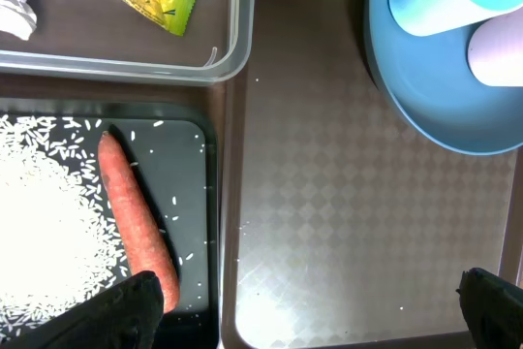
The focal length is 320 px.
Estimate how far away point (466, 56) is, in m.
0.282
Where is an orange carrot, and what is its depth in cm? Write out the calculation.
Position in the image: (143, 242)
Edges: (102, 134), (168, 311)
Apparent size = sqrt((168 - 102)^2 + (311 - 134)^2) = 189 px
Physical size ≈ 13.4 cm
Distance = focal length * physical size / apparent size = 320 * 13.4 / 189 = 22.7 cm
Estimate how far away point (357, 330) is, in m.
0.295
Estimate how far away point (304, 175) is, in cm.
26.1
